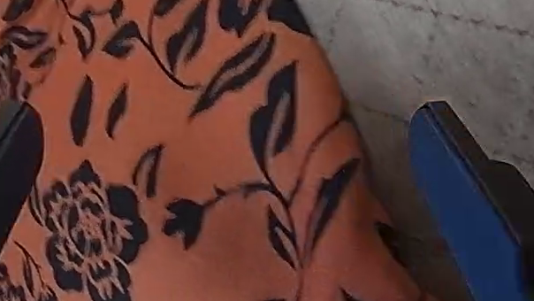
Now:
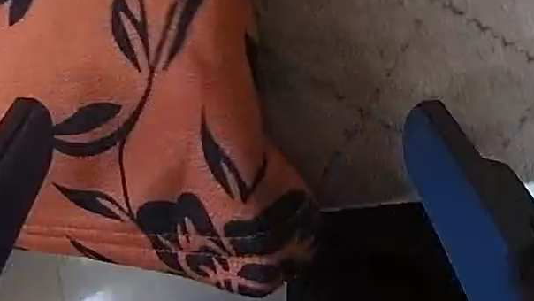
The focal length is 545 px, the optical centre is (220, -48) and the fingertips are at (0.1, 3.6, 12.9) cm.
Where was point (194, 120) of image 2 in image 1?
[347, 295]
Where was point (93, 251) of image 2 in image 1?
out of view
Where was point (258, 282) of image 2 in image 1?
out of view
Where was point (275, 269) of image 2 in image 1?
out of view
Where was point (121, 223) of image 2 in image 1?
out of view
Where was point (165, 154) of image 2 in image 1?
out of view
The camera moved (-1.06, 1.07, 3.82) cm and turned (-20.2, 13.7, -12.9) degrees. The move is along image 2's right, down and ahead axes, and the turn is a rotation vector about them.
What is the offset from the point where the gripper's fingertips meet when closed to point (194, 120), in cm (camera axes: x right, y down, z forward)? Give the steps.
Match in image 1: (347, 295)
Lens distortion: too large to triangulate
Estimated depth ≈ 13.3 cm
Right of the camera = (x − centre x) × depth / focal length = (194 − 220) × 13.3 / 545 = -0.6 cm
Down from the camera = (y − centre y) × depth / focal length = (120 − (-48)) × 13.3 / 545 = 4.1 cm
From the fingertips = (right, down, depth) − fingertips = (-0.6, 4.1, 13.3) − (0.1, 3.6, 12.9) = (-0.7, 0.5, 0.4) cm
Would the fingertips close on that exact spot? yes
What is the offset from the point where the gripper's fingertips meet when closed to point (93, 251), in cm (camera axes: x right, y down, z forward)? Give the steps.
Match in image 1: out of view, so can't triangulate
Estimated depth ≈ 15.3 cm
Right of the camera ≈ -4.1 cm
Down from the camera ≈ 9.6 cm
From the fingertips = (right, down, depth) − fingertips = (-4.1, 9.6, 15.3) − (0.1, 3.6, 12.9) = (-4.2, 6.0, 2.4) cm
Would the fingertips close on that exact spot? no
